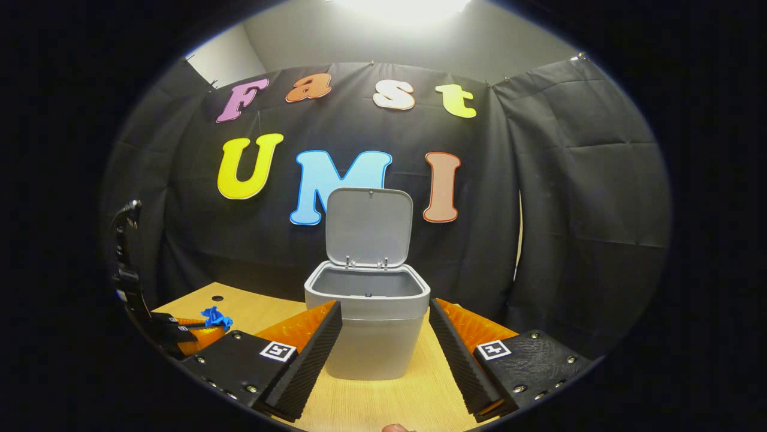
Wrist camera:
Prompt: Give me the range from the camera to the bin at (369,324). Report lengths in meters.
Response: 0.258m

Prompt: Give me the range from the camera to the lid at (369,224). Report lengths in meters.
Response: 0.427m

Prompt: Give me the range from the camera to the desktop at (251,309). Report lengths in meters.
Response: 0.505m

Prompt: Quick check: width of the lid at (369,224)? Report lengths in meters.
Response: 0.195m

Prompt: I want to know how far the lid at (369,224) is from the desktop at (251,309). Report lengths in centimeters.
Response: 58.8cm

